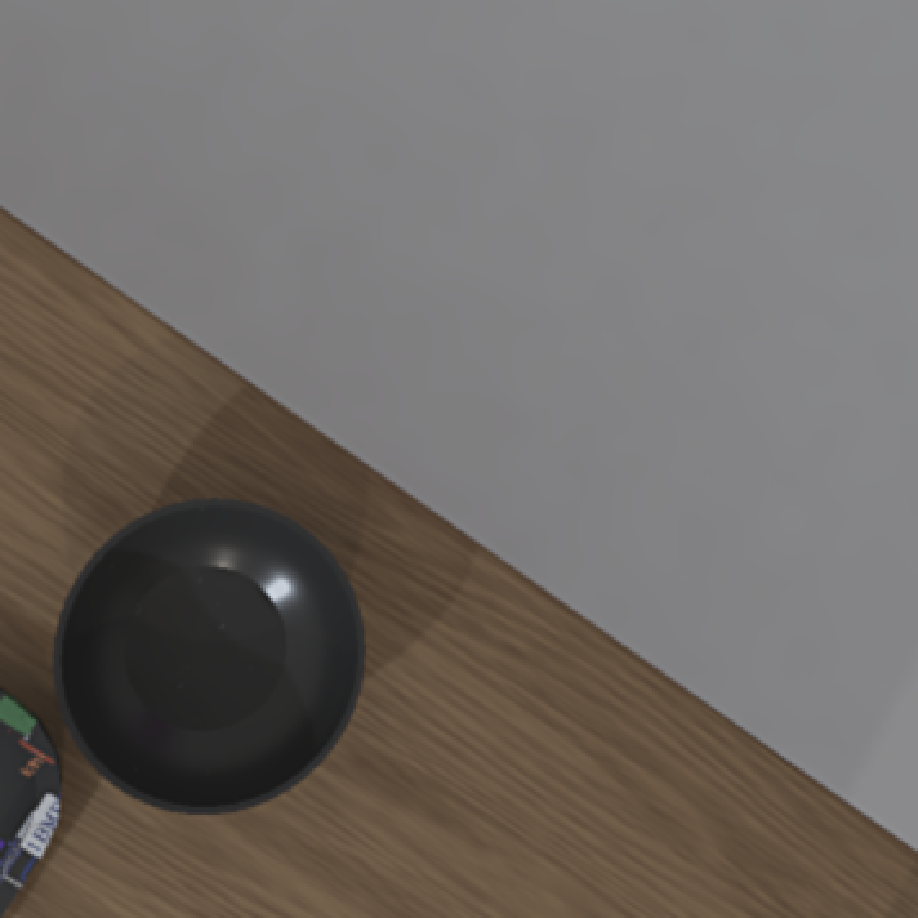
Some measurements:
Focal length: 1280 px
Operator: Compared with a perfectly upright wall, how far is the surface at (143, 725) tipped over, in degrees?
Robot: 55°
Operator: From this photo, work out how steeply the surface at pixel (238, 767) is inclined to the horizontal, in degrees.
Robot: 47°
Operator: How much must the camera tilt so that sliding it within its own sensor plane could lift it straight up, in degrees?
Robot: 73°
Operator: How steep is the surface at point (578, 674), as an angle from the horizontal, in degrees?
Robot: 0°
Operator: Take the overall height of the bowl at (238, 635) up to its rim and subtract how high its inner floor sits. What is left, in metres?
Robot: 0.025 meters
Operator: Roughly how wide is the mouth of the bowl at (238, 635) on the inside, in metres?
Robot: 0.089 meters
